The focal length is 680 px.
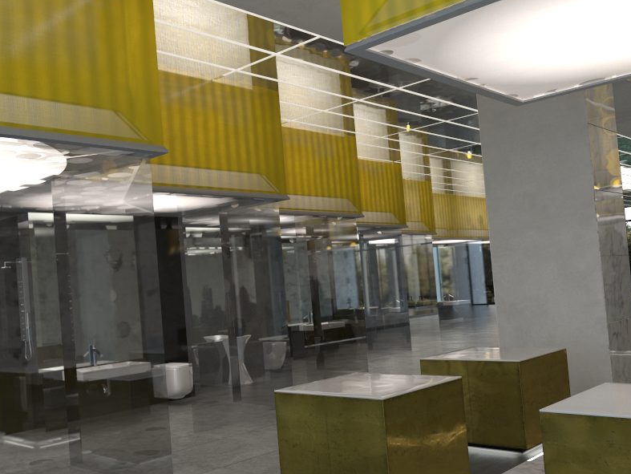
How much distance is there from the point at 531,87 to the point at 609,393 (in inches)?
133

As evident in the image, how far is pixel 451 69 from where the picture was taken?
6.93 metres

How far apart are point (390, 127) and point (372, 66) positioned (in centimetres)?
505

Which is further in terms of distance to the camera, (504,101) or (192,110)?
(192,110)

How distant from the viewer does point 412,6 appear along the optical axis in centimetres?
558

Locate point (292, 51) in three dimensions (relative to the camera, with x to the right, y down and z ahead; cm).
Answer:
(-39, -290, 1104)

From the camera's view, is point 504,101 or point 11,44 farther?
point 504,101

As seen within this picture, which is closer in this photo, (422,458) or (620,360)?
(422,458)

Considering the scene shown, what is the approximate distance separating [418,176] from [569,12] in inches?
797

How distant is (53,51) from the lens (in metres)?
6.70

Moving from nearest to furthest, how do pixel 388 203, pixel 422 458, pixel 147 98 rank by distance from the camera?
1. pixel 422 458
2. pixel 147 98
3. pixel 388 203

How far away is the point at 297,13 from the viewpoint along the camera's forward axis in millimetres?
8170

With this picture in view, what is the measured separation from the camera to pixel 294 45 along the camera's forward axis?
424 inches

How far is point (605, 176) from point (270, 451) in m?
6.82

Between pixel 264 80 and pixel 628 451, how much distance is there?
8822 millimetres

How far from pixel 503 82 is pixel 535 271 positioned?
497 cm

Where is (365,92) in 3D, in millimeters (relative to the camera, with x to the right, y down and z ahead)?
(909, -2795, 13960)

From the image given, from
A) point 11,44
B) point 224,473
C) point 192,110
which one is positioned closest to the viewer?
point 11,44

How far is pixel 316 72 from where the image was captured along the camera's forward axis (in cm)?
1227

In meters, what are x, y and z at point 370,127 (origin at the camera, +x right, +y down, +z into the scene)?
(1.23, -2.60, 17.06)

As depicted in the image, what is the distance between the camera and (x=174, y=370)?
13.3m

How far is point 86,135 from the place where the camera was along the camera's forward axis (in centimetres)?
691

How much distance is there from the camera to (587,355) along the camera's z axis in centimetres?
1138
